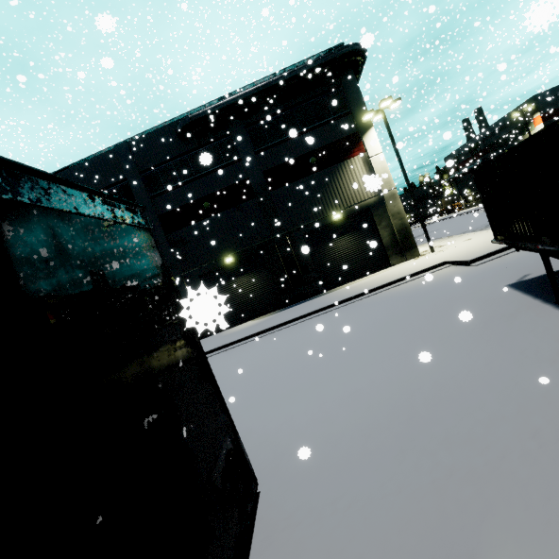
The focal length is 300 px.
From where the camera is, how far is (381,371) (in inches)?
268

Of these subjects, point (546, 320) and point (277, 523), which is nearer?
point (277, 523)

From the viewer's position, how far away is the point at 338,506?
146 inches

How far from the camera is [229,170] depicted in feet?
69.5

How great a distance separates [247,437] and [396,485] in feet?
11.2

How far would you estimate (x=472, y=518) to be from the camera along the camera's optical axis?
2.97 meters

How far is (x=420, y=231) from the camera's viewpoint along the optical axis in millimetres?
48949

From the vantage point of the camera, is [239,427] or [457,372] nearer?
[457,372]

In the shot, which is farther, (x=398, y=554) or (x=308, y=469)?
(x=308, y=469)

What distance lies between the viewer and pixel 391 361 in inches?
281

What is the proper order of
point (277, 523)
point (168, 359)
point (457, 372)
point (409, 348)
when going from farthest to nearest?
point (409, 348), point (457, 372), point (277, 523), point (168, 359)

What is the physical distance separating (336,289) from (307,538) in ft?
57.1

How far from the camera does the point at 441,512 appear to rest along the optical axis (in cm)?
315

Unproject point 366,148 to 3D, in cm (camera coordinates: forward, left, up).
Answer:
(2030, -587, 874)

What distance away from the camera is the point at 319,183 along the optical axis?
20.9 metres

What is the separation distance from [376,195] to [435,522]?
19765mm

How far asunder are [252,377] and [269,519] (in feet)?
20.0

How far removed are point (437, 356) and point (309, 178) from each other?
16.8 m

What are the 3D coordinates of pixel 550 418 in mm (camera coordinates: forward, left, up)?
(3768, -3457, -1774)

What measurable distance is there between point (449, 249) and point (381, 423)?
644 inches

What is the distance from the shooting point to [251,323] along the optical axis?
66.2ft

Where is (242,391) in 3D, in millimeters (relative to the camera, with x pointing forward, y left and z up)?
(9079, 1115, -3383)

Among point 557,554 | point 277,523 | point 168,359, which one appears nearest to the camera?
point 168,359
